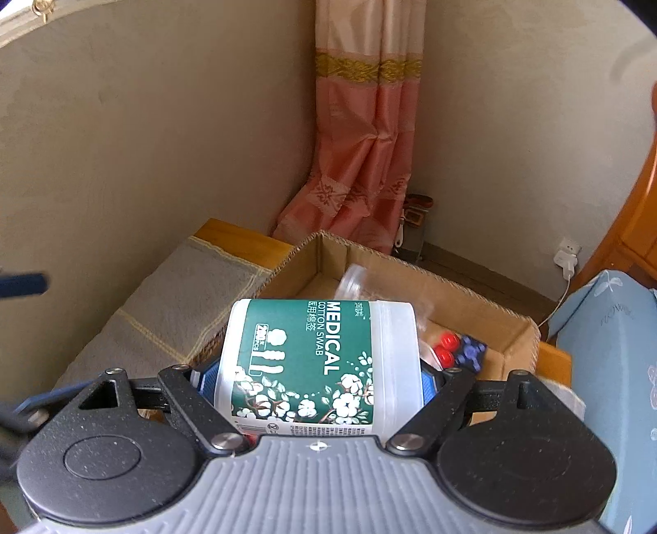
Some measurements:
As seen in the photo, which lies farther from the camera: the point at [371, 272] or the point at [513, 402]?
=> point at [371, 272]
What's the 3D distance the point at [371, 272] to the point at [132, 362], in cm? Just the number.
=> 27.6
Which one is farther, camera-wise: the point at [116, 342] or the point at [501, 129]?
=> point at [501, 129]
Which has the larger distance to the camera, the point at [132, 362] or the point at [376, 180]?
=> point at [376, 180]
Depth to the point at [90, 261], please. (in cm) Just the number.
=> 32.6
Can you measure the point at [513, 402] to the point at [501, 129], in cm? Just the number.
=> 91.4
